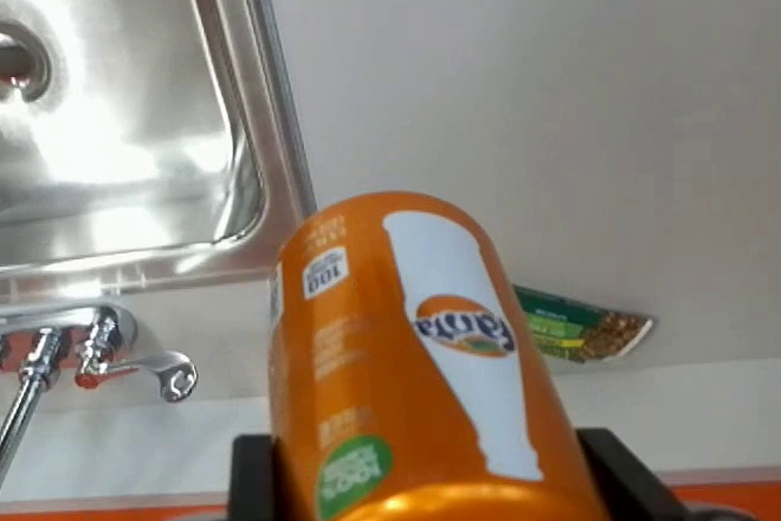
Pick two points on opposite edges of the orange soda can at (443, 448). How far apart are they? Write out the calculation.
Actual size ≈ 5.2 cm
Edges: (286, 514), (558, 400)
Size in the image = √((558 - 286)² + (514 - 400)²) = 295 px
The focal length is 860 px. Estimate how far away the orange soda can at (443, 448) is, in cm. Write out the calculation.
Distance = focal length × actual size / size in the image = 860 × 5.2 / 295 = 15.2 cm
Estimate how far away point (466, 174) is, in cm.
56.9
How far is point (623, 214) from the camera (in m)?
0.575
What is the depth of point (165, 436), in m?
0.733
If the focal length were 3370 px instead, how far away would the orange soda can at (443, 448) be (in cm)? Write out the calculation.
Distance = focal length × actual size / size in the image = 3370 × 5.2 / 295 = 59.4 cm
